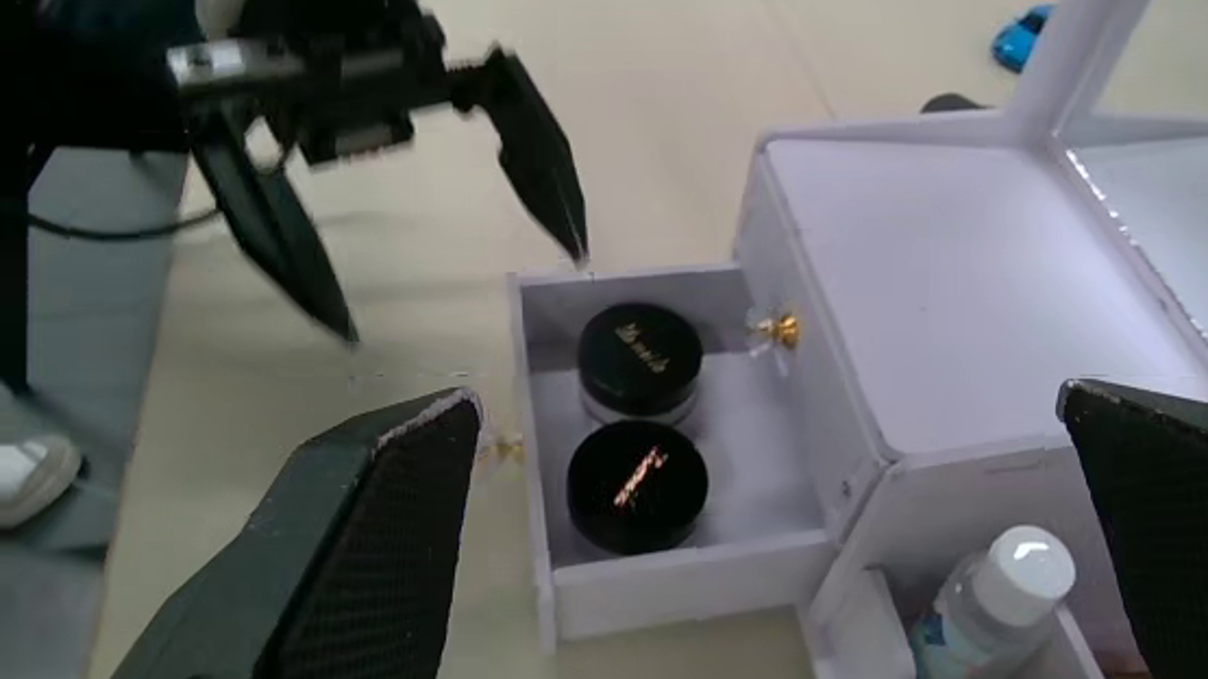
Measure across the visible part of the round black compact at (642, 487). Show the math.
Actual size ≈ 5.2 cm
Endpoints: (566, 487), (708, 487)
Apparent size = 708 - 566 = 142 px
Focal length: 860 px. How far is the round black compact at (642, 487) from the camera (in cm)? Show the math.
Distance from the camera = focal length · actual size / apparent size = 860 · 5.2 / 142 = 31.5 cm
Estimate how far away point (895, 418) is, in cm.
25.3
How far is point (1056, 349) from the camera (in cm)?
28.1
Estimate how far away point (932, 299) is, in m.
0.29
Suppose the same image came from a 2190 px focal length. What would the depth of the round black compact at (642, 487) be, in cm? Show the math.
Distance from the camera = focal length · actual size / apparent size = 2190 · 5.2 / 142 = 80.2 cm
